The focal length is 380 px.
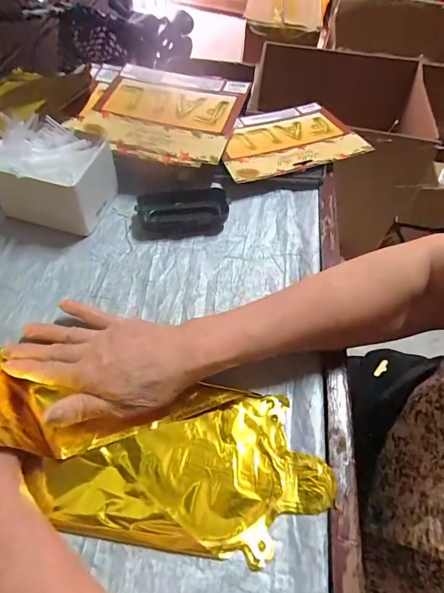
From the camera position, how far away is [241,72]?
1247 mm

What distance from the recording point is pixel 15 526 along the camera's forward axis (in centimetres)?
25.1

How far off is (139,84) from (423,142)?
677mm

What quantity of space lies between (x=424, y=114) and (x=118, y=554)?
1228mm

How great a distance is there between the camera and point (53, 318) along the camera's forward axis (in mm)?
389

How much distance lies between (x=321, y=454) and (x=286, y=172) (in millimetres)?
332

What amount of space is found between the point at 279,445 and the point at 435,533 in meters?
0.12

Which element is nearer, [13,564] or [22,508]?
[13,564]

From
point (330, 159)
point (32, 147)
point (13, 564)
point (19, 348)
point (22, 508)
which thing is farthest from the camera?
point (330, 159)

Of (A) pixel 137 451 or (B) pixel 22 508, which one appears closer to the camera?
(B) pixel 22 508

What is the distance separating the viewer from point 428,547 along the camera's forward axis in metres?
0.25

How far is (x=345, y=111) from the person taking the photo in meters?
1.33

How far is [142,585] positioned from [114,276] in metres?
0.27

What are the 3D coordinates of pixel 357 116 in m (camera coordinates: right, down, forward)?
(0.480, -0.646, 1.339)

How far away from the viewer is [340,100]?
4.203 feet

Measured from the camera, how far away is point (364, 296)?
0.998 feet

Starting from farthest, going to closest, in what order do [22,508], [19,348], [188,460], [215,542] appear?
[19,348] → [188,460] → [215,542] → [22,508]

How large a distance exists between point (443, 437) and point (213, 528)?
181mm

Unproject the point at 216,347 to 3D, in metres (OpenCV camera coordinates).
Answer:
(-0.005, 0.040, 0.308)

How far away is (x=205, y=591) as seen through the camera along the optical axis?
27.6 centimetres

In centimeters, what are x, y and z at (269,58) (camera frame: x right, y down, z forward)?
(14.6, -74.3, 114.6)

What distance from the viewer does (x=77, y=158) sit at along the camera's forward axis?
0.41 m

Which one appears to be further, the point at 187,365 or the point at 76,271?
the point at 76,271
